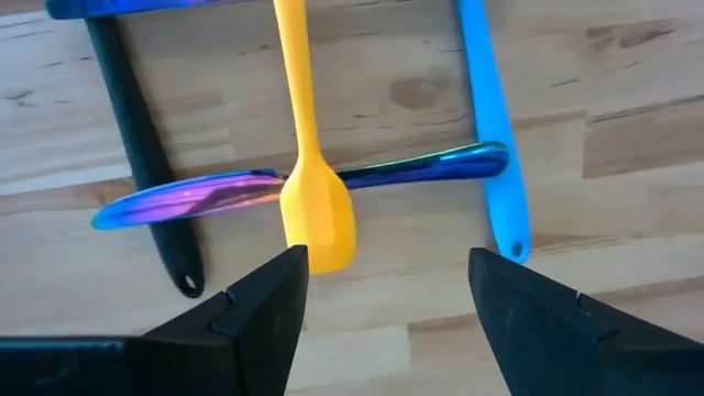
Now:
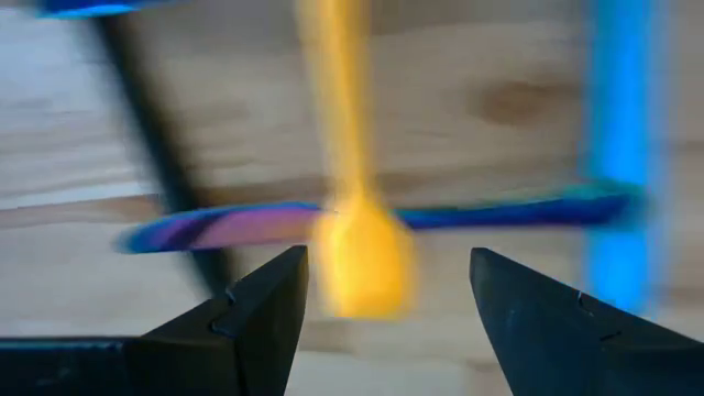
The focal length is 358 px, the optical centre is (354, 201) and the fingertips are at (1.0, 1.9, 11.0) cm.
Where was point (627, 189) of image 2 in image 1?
[502, 150]
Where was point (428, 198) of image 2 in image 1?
[359, 164]
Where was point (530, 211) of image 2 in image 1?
[437, 169]
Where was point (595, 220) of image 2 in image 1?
[484, 175]
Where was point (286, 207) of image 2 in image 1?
[248, 173]
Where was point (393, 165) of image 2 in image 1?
[331, 142]
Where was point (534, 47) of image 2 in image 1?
[427, 55]
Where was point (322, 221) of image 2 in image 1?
[279, 183]
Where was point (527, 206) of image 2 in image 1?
[435, 165]
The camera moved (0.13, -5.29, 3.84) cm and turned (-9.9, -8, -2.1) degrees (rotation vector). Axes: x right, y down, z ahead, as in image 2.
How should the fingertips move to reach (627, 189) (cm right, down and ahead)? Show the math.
Match in image 1: (502, 150)
Lens distortion: small
Corrected for the turn = (502, 150) rotated by (9.9, 8, 2.1) degrees = (576, 85)
Parallax in y = 85 - 189 = -104 px
Pixels from centre = 85 - 201 = -116 px
Depth = (focal length × move down - pixels from centre × move ahead) / parallax = (358 × (-5.29) - (-116) × 3.84) / (-104) = (-1893.82 - (-445.44)) / (-104) = -1448.38 / (-104) = 13.9 cm
Right of the camera ≈ 10.8 cm
Down from the camera ≈ -0.5 cm
Offset = (right, down, depth) - fingertips = (10.8, -0.5, 13.9) - (1.0, 1.9, 11.0) = (9.8, -2.4, 2.9) cm
Would the fingertips close on that exact spot? no
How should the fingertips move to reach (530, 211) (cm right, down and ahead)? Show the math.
Match in image 1: (437, 169)
Lens distortion: small
Corrected for the turn = (437, 169) rotated by (9.9, 8, 2.1) degrees = (498, 106)
Parallax in y = 106 - 211 = -105 px
Pixels from centre = 106 - 201 = -95 px
Depth = (focal length × move down - pixels from centre × move ahead) / parallax = (358 × (-5.29) - (-95) × 3.84) / (-105) = (-1893.82 - (-364.8)) / (-105) = -1529.02 / (-105) = 14.6 cm
Right of the camera = (x - centre x) × depth / focal length = (530 - 354) × 14.6 / 358 = 7.2 cm
Down from the camera = (y - centre y) × depth / focal length = (211 - 201) × 14.6 / 358 = 0.4 cm
Offset = (right, down, depth) - fingertips = (7.2, 0.4, 14.6) - (1.0, 1.9, 11.0) = (6.2, -1.5, 3.6) cm
Would the fingertips close on that exact spot? no
